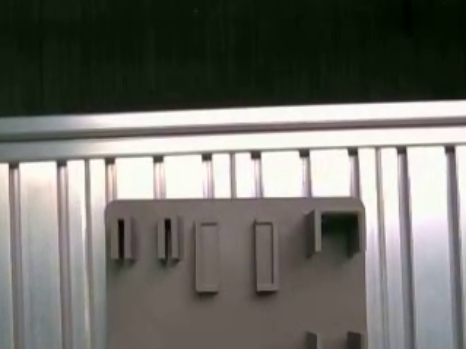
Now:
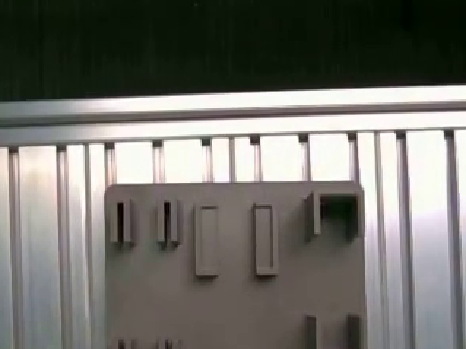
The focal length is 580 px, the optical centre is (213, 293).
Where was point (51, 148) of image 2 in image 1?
[52, 163]
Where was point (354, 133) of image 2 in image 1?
[355, 149]
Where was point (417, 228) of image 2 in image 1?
[417, 245]
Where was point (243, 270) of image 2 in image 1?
[243, 287]
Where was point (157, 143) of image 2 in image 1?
[157, 159]
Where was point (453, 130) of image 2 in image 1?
[454, 146]
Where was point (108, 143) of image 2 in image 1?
[109, 159]
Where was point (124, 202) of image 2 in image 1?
[125, 218]
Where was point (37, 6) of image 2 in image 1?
[37, 12]
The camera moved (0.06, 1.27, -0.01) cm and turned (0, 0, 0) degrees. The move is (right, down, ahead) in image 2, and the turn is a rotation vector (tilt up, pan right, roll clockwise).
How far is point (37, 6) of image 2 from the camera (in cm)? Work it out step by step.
Match in image 1: (37, 12)
Lens distortion: small
Corrected for the turn = (37, 12) rotated by (0, 0, 0) degrees = (37, 12)
Disparity in y = 12 - 6 = 6 px, too small to triangulate
Estimated depth ≈ 129.5 cm
